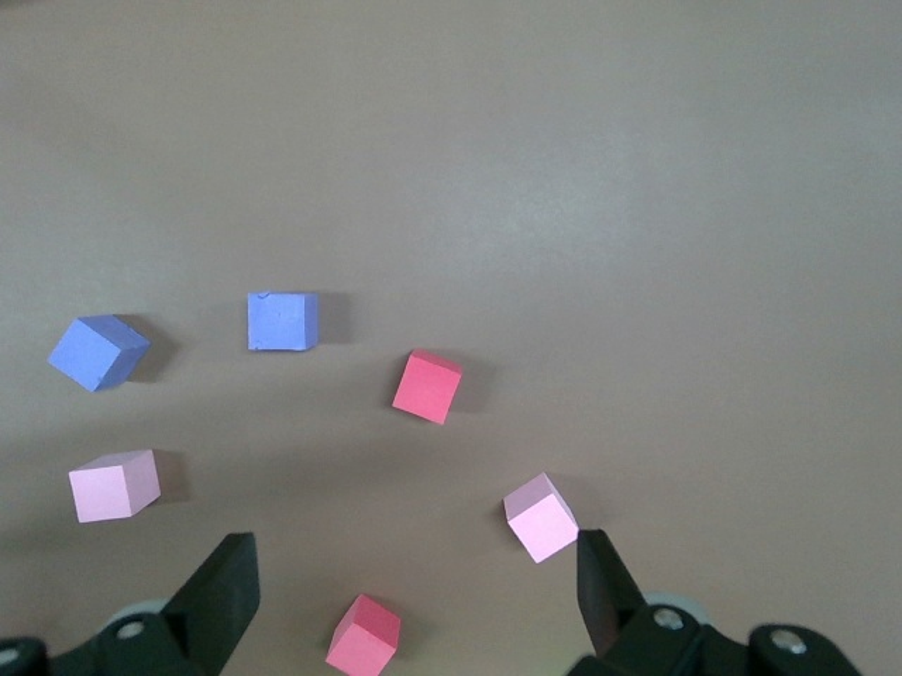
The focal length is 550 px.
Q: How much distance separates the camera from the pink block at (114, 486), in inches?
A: About 23.3 inches
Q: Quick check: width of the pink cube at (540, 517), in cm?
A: About 6.3 centimetres
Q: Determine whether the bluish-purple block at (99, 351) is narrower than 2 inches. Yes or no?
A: No
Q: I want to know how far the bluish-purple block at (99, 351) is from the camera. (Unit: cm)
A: About 57.9 centimetres
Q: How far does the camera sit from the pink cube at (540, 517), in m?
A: About 0.589 metres
